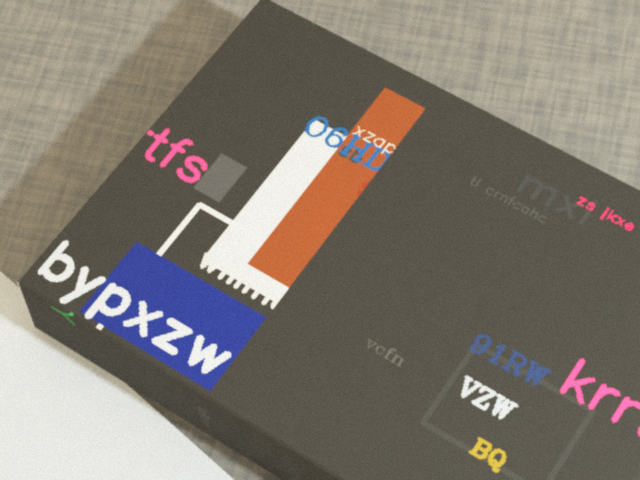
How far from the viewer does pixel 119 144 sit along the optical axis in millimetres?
618

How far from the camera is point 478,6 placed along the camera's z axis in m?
0.649

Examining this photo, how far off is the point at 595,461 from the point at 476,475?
0.038m

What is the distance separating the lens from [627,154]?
2.006 feet

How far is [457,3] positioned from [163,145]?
14.6cm

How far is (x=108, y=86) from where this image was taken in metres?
0.632

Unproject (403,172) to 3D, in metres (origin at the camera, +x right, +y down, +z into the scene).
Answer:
(0.029, -0.024, 0.569)

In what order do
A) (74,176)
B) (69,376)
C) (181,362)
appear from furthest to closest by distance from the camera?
(74,176), (69,376), (181,362)

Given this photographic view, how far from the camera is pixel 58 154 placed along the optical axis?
617 millimetres

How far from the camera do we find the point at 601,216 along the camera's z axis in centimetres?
55.8

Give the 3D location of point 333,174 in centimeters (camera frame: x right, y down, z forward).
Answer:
(0.5, -2.3, 56.9)

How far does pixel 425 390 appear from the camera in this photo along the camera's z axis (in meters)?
0.526

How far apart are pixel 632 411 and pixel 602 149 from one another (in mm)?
129

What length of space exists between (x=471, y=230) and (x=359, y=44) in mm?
118

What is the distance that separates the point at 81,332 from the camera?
55.1cm

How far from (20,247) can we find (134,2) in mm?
119

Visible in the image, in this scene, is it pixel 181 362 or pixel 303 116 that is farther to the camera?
pixel 303 116

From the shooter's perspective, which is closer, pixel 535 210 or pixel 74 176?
pixel 535 210

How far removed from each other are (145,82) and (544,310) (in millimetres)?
191

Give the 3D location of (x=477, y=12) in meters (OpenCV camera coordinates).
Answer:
(0.063, -0.091, 0.647)

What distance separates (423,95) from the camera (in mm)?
585

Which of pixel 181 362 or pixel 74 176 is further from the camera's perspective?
pixel 74 176

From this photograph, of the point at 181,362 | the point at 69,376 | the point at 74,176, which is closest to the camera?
the point at 181,362
